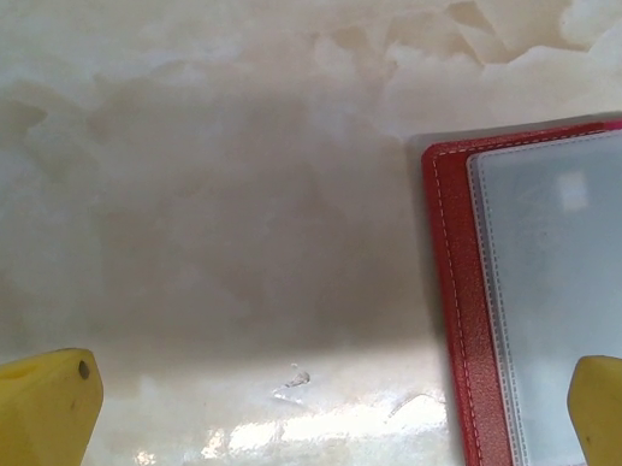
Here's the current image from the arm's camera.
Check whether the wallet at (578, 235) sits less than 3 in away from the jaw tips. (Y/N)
N

